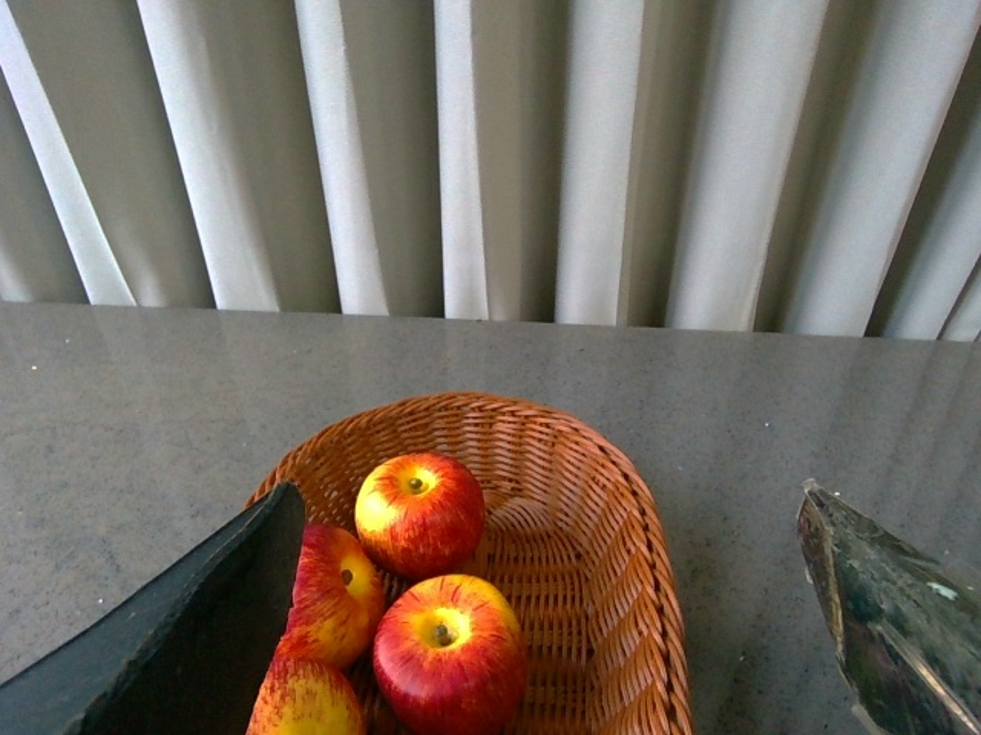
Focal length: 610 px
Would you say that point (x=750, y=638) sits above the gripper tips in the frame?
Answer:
No.
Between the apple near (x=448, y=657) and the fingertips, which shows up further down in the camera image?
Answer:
The apple near (x=448, y=657).
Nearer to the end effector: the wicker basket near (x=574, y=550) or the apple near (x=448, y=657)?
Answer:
The apple.
